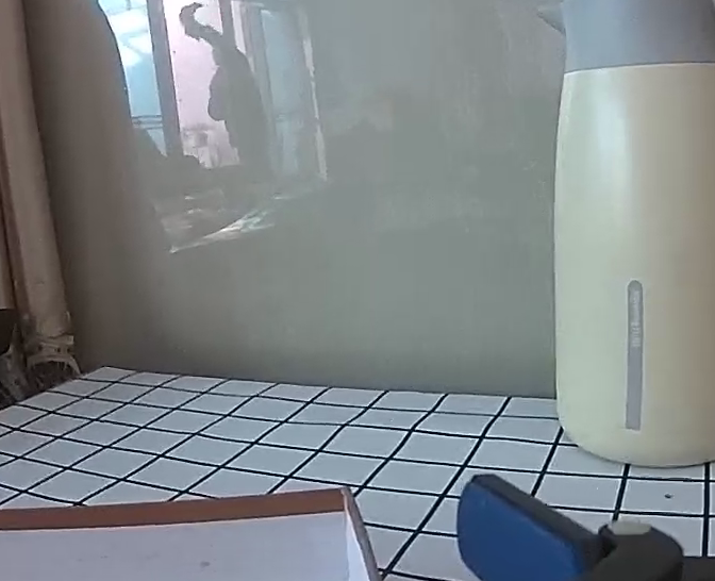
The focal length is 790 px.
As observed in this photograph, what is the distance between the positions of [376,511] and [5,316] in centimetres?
45.9

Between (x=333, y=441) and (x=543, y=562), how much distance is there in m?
0.409

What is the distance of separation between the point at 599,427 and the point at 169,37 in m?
0.479

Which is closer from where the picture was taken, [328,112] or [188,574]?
[188,574]

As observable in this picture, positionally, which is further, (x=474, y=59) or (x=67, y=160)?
(x=67, y=160)

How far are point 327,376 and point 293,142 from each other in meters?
0.194

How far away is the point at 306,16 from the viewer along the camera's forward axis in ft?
1.987

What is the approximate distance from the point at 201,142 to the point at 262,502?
1.369 feet

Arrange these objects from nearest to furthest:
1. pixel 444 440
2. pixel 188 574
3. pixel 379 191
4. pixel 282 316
1. pixel 188 574
2. pixel 444 440
3. pixel 379 191
4. pixel 282 316

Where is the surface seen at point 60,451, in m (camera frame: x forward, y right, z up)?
(0.506, -0.200, -0.111)

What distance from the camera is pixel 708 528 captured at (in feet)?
1.141

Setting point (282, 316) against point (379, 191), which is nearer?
point (379, 191)

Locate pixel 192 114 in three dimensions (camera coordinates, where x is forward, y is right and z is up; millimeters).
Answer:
(665, -140, 153)

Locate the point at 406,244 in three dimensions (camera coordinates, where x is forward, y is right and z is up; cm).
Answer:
(60.9, 3.8, 3.5)

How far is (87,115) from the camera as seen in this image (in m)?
0.711

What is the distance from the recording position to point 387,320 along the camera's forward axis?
0.627 m

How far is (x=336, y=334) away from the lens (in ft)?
2.121

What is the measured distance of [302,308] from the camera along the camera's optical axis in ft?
2.154

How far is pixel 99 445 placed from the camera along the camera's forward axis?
521 millimetres

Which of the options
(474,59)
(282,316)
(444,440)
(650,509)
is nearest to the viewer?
(650,509)

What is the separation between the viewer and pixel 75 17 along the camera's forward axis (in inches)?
27.40

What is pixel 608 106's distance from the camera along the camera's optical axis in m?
0.403

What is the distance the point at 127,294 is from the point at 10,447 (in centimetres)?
24.4
